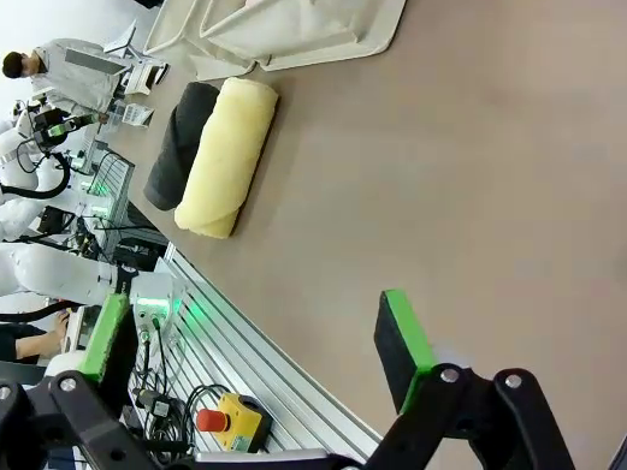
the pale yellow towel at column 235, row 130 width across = 3.0 in
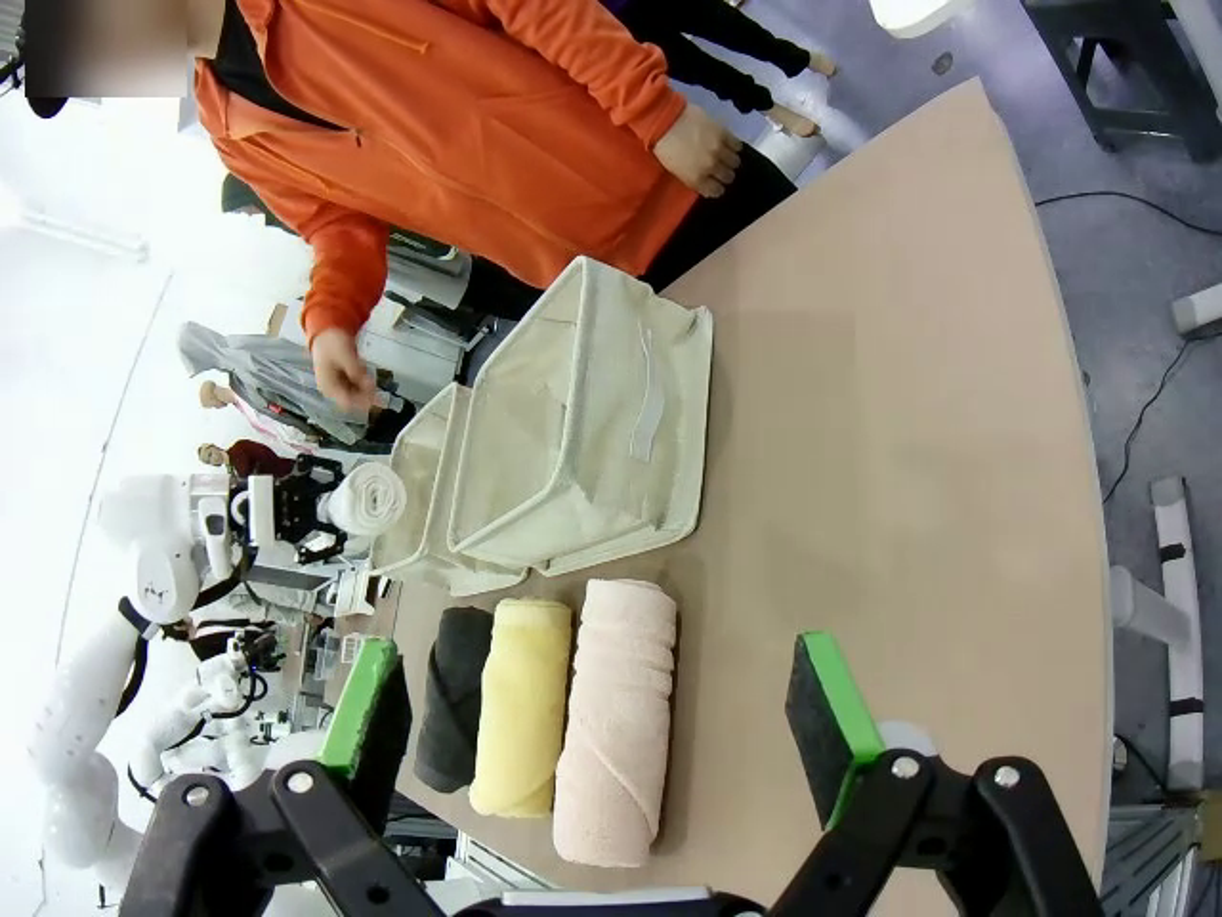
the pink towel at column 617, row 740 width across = 3.0 in
